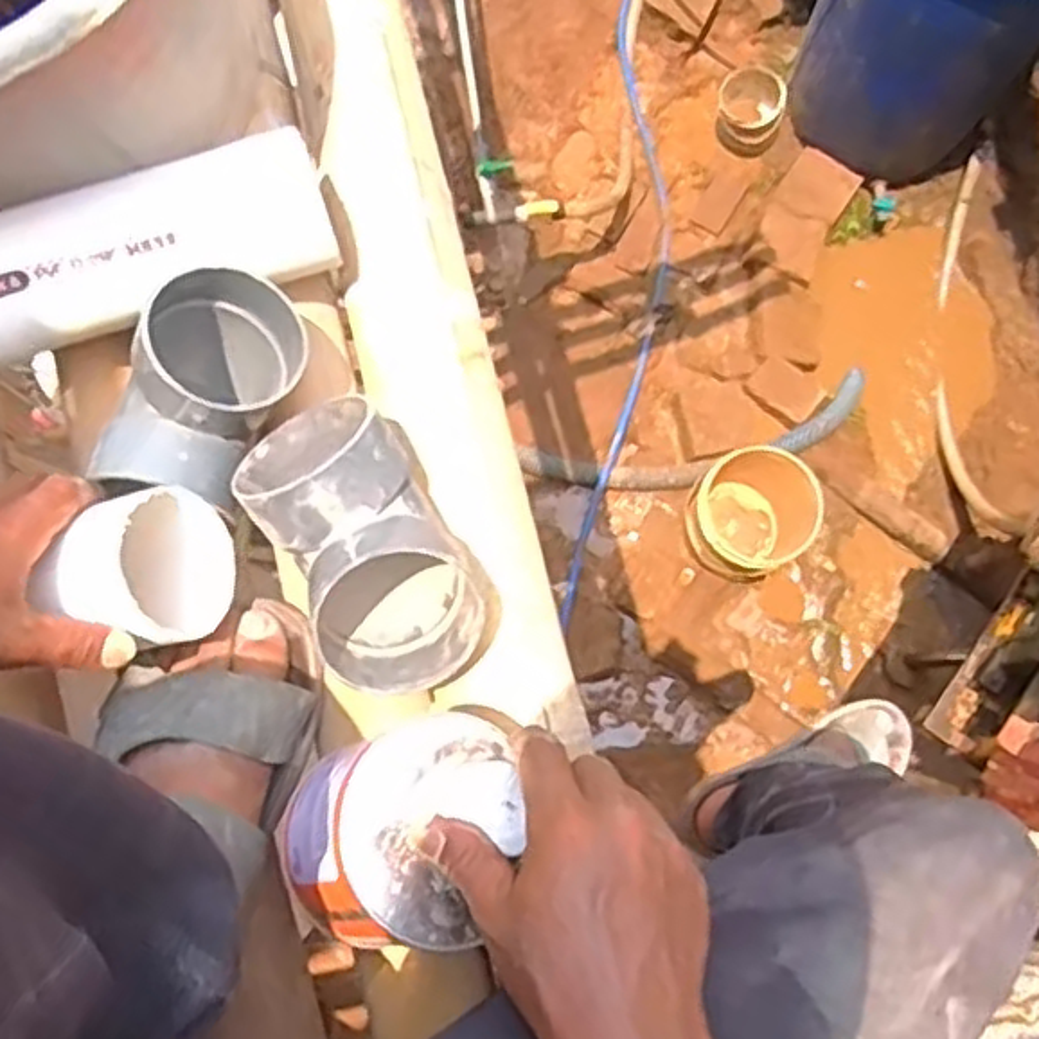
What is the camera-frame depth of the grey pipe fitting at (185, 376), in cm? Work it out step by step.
Edges: (243, 271), (169, 485)
Physical size parallel to the image plane ≈ 12.1 cm
Size in pixels = √((243 − 169)² + (485 − 271)²) = 226 px
Focal length ≈ 1030 px
Distance = focal length × physical size / size in pixels = 1030 × 12.1 / 226 = 55.1 cm
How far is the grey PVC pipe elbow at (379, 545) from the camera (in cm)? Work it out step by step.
Edges: (294, 415), (442, 685)
Physical size parallel to the image plane ≈ 15.6 cm
Size in pixels = √((442 − 294)² + (685 − 415)²) = 308 px
Distance = focal length × physical size / size in pixels = 1030 × 15.6 / 308 = 52.2 cm
